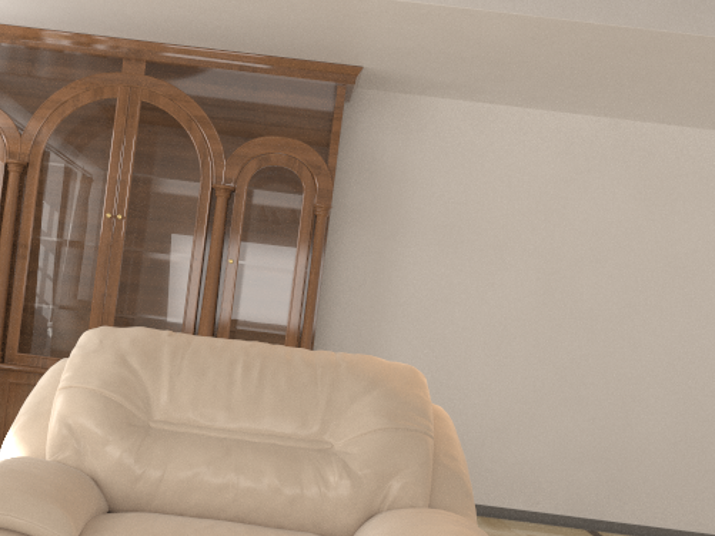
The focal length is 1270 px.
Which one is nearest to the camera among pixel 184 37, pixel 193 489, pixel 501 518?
pixel 193 489

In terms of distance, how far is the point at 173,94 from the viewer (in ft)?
21.5

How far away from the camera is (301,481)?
3092mm

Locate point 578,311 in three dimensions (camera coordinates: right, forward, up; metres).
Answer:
(1.23, 7.21, -0.25)

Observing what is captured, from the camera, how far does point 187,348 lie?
3.30 meters

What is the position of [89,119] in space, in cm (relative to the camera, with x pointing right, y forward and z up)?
(-140, 654, 78)

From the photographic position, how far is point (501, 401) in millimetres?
7162

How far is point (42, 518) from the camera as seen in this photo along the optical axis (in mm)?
2568

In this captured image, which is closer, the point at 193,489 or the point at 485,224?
the point at 193,489

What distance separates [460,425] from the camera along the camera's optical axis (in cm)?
715

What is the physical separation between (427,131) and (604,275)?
50.2 inches

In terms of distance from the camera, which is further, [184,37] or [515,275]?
[515,275]

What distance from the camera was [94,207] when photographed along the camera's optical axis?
6523 millimetres

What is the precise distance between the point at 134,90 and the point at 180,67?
0.27m

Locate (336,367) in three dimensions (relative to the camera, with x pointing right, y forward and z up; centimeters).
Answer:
(-6, 332, -26)

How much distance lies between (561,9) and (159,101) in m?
2.28

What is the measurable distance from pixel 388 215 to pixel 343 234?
28 centimetres

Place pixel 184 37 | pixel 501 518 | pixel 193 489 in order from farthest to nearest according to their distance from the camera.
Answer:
pixel 501 518, pixel 184 37, pixel 193 489

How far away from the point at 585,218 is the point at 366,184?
1241 millimetres

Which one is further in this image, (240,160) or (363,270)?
(363,270)

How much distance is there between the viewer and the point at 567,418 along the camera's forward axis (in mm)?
7181

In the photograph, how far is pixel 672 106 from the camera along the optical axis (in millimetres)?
6739

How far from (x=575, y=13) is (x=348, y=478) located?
2780 mm
